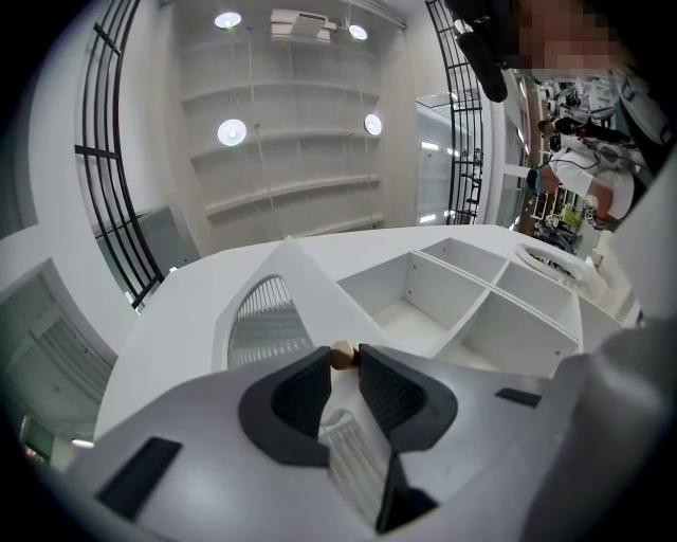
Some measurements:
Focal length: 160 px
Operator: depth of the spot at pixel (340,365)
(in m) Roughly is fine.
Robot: 0.11 m.
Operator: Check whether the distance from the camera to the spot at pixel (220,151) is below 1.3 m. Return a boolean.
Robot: False
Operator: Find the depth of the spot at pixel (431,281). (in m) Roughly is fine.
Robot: 0.56 m.
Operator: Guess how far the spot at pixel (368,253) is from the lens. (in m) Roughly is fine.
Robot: 1.20 m.
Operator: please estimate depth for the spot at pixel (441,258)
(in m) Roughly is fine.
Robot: 0.72 m.
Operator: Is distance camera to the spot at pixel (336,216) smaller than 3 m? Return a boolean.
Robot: False
